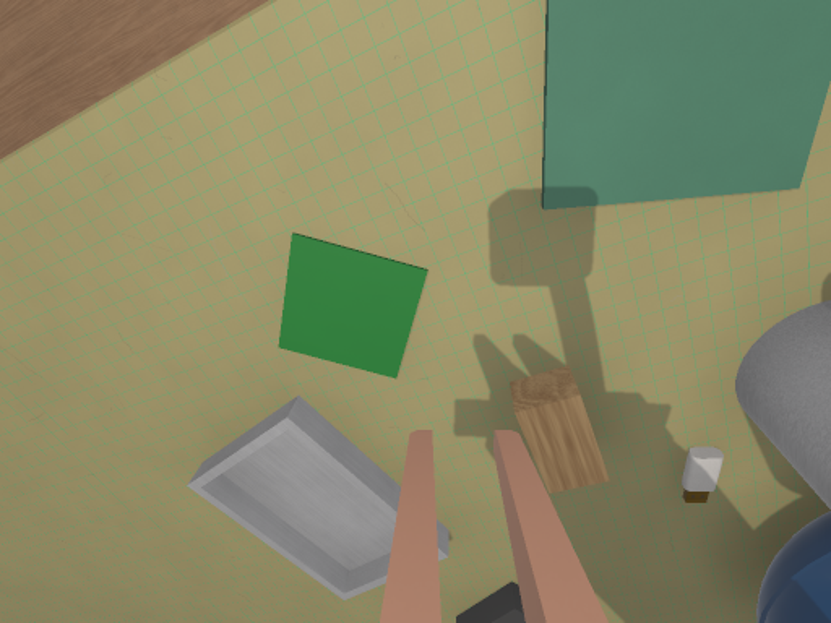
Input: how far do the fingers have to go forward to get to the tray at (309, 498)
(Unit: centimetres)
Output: approx. 13.3 cm
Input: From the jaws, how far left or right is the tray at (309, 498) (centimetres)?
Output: 8.6 cm left
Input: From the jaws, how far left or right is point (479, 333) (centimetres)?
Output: 2.2 cm right
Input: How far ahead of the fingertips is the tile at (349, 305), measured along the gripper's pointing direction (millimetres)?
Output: approx. 127 mm
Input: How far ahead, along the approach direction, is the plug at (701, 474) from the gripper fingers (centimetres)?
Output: approx. 10.5 cm
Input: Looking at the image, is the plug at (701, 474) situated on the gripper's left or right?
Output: right
